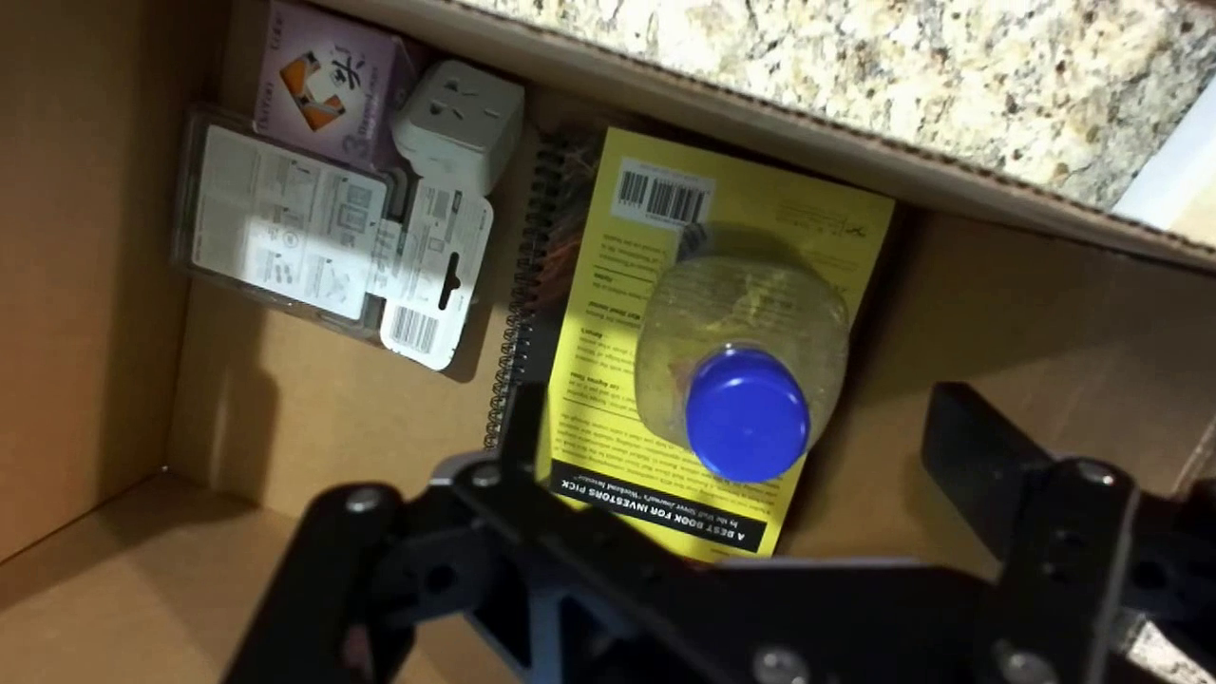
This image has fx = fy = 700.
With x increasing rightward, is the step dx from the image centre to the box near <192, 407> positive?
no

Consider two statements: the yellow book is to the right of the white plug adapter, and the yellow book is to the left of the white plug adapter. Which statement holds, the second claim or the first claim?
the first claim

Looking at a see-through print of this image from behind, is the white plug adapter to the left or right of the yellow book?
right

